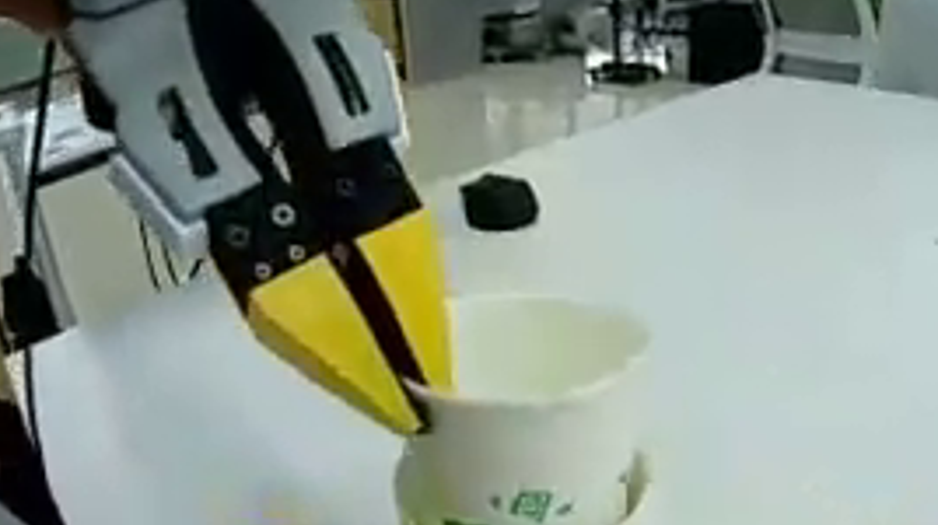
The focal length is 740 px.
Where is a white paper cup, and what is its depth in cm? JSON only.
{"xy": [526, 446], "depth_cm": 16.2}
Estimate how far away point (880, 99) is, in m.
1.10
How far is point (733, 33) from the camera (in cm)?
426.3
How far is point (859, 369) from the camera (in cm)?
42.2
